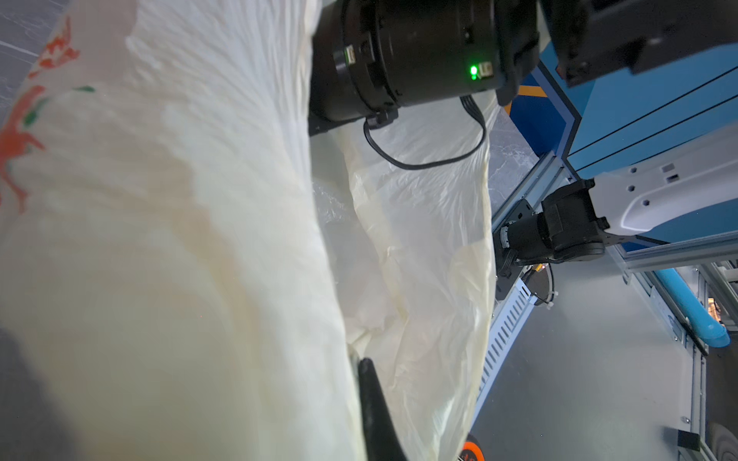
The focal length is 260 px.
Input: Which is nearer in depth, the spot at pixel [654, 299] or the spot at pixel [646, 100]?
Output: The spot at pixel [646, 100].
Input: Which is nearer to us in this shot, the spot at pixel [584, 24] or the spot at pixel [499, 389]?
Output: The spot at pixel [584, 24].
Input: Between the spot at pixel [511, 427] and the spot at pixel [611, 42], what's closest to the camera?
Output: The spot at pixel [611, 42].
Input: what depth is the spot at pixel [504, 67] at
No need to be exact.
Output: 11cm.
